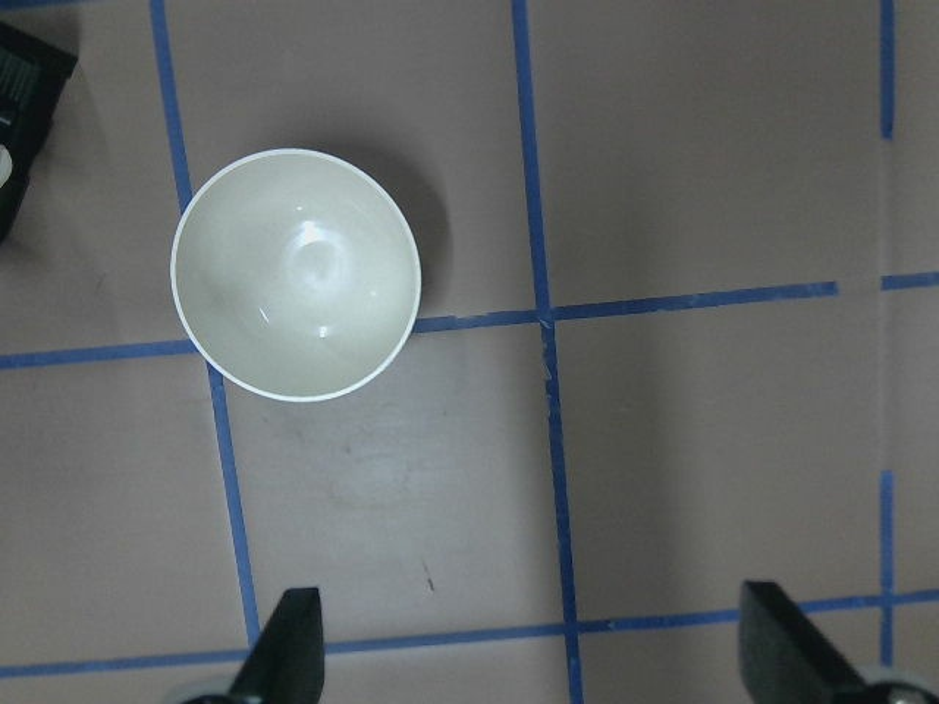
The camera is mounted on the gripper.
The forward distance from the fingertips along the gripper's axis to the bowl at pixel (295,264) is 324 millimeters.
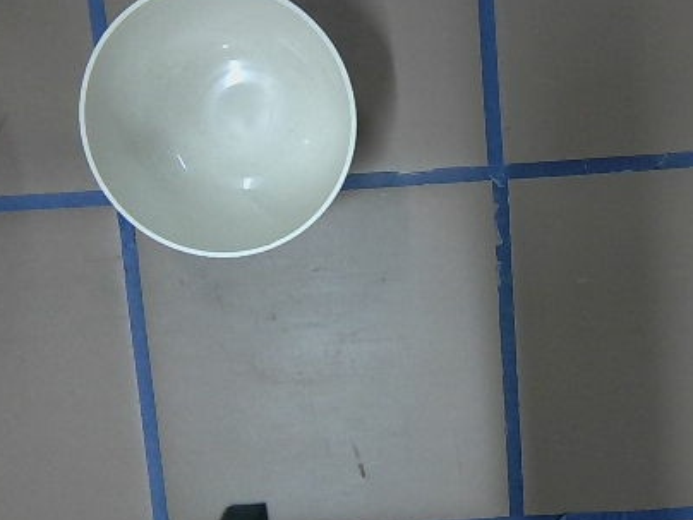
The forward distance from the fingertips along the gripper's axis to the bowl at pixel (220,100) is 347 millimeters.
